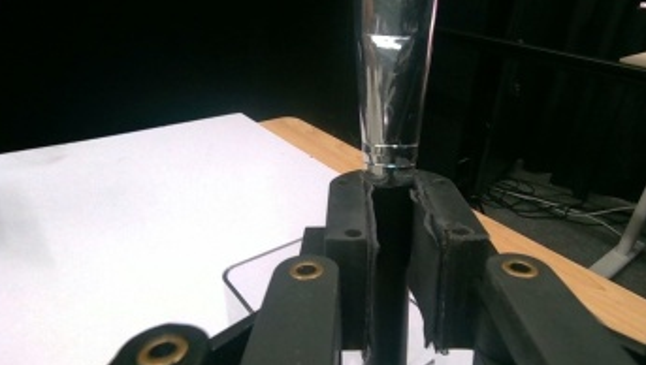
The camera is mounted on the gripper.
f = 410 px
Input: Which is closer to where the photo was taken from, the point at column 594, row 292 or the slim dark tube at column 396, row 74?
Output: slim dark tube at column 396, row 74
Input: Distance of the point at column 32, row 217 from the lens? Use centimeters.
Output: 39.9
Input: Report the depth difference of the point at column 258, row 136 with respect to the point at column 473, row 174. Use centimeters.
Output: -102.4
